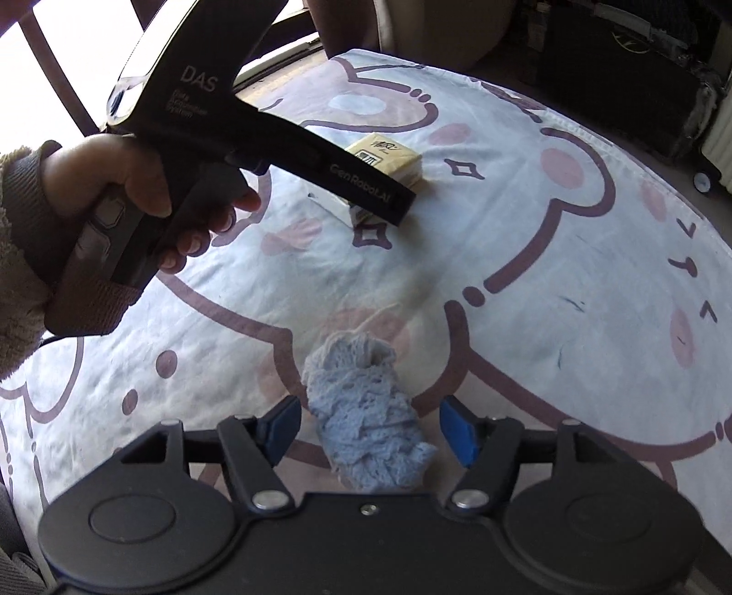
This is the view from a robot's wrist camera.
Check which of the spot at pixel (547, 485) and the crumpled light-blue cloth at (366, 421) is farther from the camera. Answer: the crumpled light-blue cloth at (366, 421)
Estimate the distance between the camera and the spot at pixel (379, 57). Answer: approx. 35.7 cm
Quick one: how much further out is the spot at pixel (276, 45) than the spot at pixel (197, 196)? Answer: approx. 28.1 cm
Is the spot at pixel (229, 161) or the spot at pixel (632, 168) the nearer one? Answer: the spot at pixel (229, 161)
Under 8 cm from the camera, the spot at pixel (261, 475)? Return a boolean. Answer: true
